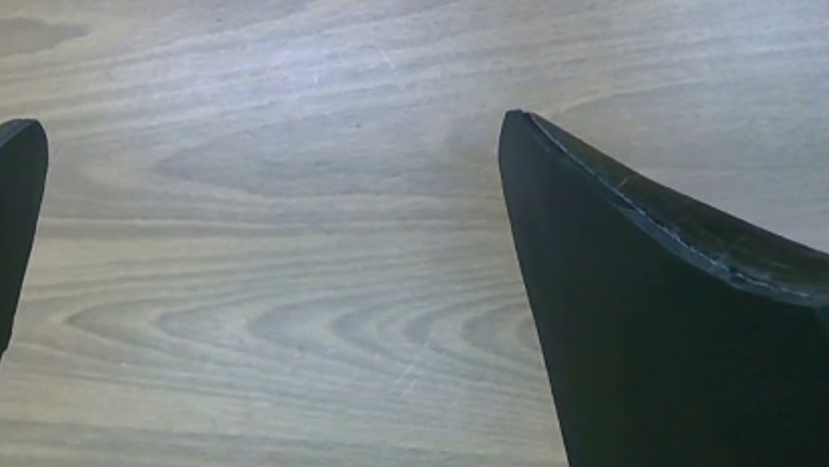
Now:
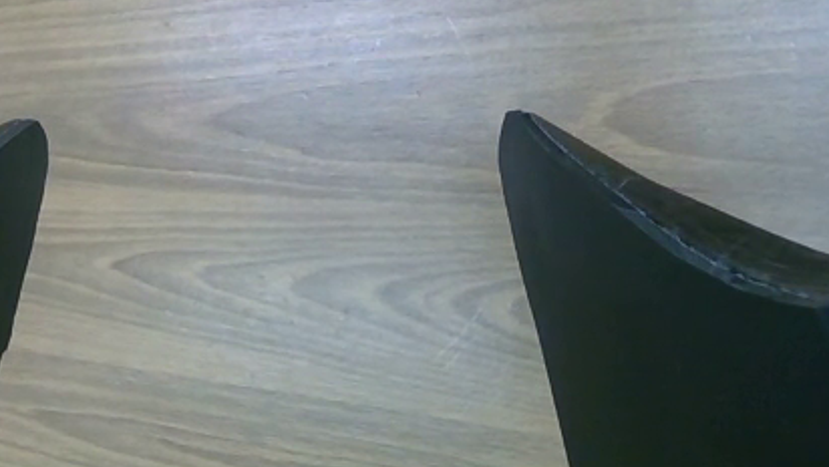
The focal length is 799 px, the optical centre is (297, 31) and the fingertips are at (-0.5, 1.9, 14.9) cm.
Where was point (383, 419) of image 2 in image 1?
[345, 454]
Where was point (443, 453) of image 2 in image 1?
out of view
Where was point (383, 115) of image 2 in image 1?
[325, 150]
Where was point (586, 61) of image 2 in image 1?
[515, 83]
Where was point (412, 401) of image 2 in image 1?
[372, 433]
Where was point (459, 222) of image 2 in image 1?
[406, 250]
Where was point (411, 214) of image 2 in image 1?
[358, 245]
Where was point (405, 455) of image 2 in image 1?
out of view
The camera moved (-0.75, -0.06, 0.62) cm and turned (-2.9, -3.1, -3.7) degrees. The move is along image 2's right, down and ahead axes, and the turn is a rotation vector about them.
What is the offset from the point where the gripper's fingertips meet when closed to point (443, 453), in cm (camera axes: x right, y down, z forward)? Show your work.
Match in image 1: out of view, so can't triangulate
Depth ≈ 29.2 cm
Right of the camera ≈ 5.4 cm
Down from the camera ≈ 15.6 cm
Offset = (right, down, depth) - fingertips = (5.4, 15.6, 29.2) - (-0.5, 1.9, 14.9) = (5.9, 13.7, 14.3) cm
Is that point where the fingertips would close? no
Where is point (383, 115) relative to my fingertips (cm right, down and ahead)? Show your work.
Match in image 1: (325, 150)
Lens distortion: small
Without the rotation = (325, 150) rotated by (2.9, 3.1, 3.7) degrees = (362, 112)
Shift in x = 362 - 383 = -21 px
Pixels from centre = 362 - 297 = 65 px
Depth = (focal length · move right - pixels from centre · move ahead) / shift = (799 · (-0.75) - 65 · 0.62) / (-21) = (-599.25 - 40.3) / (-21) = -639.55 / (-21) = 30.5 cm
Right of the camera = (x - centre x) · depth / focal length = (383 - 297) · 30.5 / 799 = 3.3 cm
Down from the camera = (y - centre y) · depth / focal length = (115 - 31) · 30.5 / 799 = 3.2 cm
Offset = (right, down, depth) - fingertips = (3.3, 3.2, 30.5) - (-0.5, 1.9, 14.9) = (3.8, 1.3, 15.6) cm
Is that point where the fingertips would close? no
